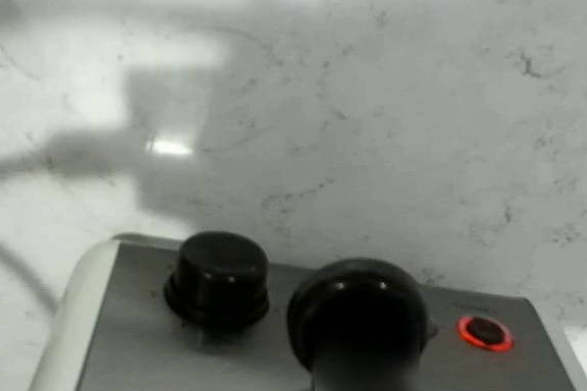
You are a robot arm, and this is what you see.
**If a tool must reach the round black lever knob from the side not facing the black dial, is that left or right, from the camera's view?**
right

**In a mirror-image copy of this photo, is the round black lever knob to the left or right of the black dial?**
left

